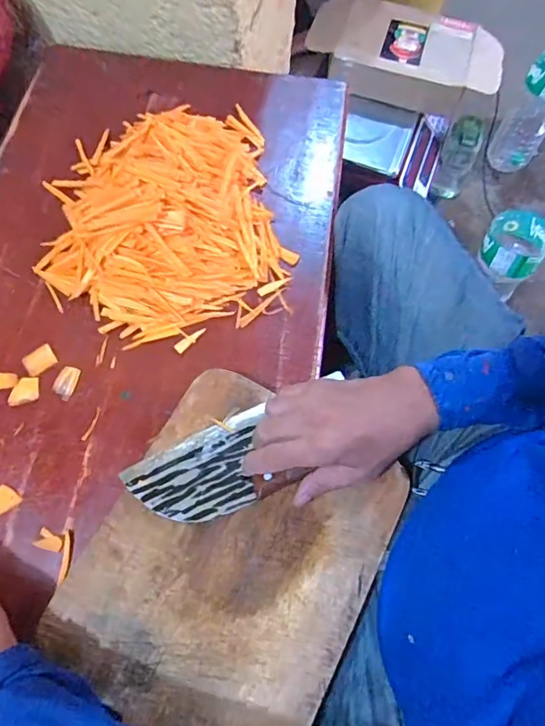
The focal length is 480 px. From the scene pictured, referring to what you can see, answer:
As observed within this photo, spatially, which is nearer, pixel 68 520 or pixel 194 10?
pixel 68 520

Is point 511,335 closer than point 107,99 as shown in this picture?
Yes

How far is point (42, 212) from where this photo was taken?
59.1 centimetres

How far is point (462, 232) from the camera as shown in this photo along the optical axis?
1166mm

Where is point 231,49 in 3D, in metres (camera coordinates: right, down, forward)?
(-0.058, -0.447, 0.689)

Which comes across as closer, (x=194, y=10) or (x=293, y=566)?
(x=293, y=566)

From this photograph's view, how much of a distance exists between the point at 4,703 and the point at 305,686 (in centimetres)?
21.8

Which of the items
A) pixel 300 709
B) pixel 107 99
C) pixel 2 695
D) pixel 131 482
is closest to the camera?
pixel 2 695

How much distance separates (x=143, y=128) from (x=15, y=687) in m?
0.588

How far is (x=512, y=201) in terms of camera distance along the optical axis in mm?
1230

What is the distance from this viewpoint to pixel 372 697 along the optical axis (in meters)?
0.411

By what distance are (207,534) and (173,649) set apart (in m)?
0.092

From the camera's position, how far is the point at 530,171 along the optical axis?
1.217 meters

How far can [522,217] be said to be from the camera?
2.799 ft

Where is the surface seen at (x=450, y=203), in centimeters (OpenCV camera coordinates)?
(42.6, -38.2, 116.2)

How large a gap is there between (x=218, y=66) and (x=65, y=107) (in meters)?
0.227

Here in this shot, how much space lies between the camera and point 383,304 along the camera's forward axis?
54.4 centimetres

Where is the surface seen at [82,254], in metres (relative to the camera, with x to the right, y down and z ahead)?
(-0.217, -0.124, 0.552)

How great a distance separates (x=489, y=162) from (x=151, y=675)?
4.067 ft

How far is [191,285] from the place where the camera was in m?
0.541

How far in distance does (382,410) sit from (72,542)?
308 mm

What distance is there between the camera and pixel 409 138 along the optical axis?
0.974 metres

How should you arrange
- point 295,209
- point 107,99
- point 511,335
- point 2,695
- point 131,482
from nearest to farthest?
point 2,695 → point 131,482 → point 511,335 → point 295,209 → point 107,99
